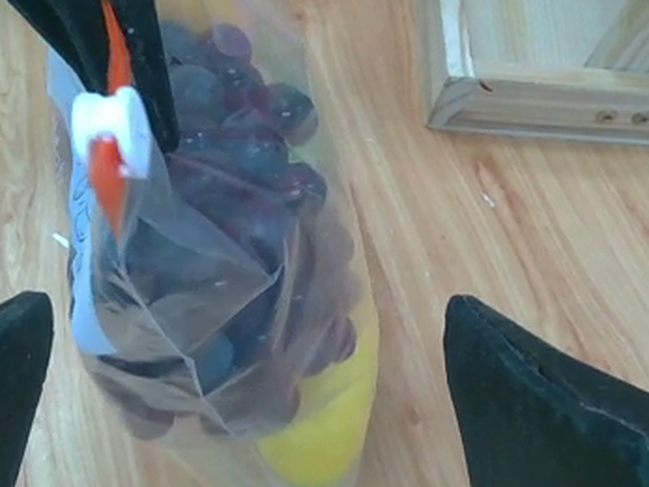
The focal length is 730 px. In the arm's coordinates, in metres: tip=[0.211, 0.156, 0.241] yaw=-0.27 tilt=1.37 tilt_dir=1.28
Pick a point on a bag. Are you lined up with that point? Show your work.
Bag: at (227, 317)
Spot straight below the gripper: (207, 483)
Gap right in the picture ≈ -0.003 m
Gap up in the picture ≈ 0.010 m
Picture right, in the arm's axes = (cos(yaw), sin(yaw)) = (cos(-0.27), sin(-0.27)) = (0.964, -0.267)
Picture up, in the arm's axes = (-sin(yaw), cos(yaw)) = (0.267, 0.964)
Move = gap right × picture right + gap up × picture up = -0.003 × (0.964, -0.267) + 0.010 × (0.267, 0.964) = (0.000, 0.010) m
Goal = tip + move = (0.211, 0.156) + (0.000, 0.010) = (0.211, 0.166) m
Length of the move = √(0.000² + 0.010²) = 0.010 m
Lined up (within 0.02 m)? 0.010 < 0.02, so yes
